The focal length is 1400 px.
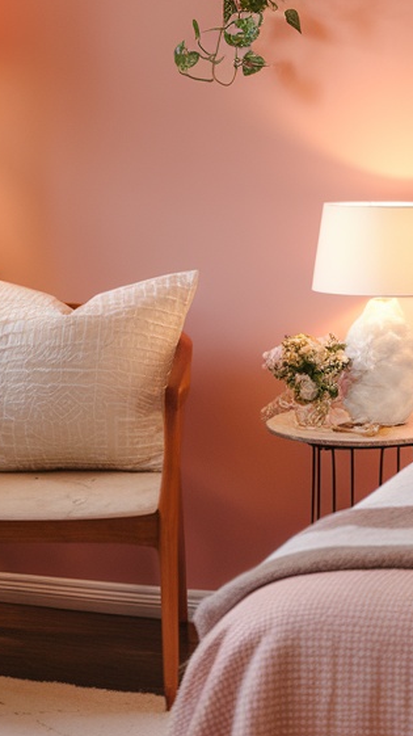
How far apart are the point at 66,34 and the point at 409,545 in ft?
6.78

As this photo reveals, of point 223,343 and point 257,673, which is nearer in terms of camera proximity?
point 257,673

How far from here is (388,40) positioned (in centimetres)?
339

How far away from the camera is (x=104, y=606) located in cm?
382

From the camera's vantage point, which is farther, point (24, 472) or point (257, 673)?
point (24, 472)

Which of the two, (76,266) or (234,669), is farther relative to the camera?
(76,266)

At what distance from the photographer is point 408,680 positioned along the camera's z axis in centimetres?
191

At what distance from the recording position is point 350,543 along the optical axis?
2.15 metres

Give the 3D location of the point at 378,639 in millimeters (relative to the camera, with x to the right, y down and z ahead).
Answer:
(230, 358, 1929)

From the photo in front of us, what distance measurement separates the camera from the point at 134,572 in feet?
12.5

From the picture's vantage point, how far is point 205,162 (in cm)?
361

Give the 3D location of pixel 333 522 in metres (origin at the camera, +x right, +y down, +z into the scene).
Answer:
(0.20, 0.24, 2.29)

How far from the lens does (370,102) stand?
3436mm

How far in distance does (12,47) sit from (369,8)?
1.00 m

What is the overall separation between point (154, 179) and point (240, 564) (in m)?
1.02

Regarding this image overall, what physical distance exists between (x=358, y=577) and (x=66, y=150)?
6.57ft

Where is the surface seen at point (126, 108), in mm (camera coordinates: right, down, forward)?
(-213, -682, 3663)

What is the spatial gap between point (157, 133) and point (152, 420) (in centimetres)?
81

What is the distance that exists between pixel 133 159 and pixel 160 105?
0.16 meters

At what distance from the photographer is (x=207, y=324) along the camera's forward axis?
367 cm

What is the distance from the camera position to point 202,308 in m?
3.68
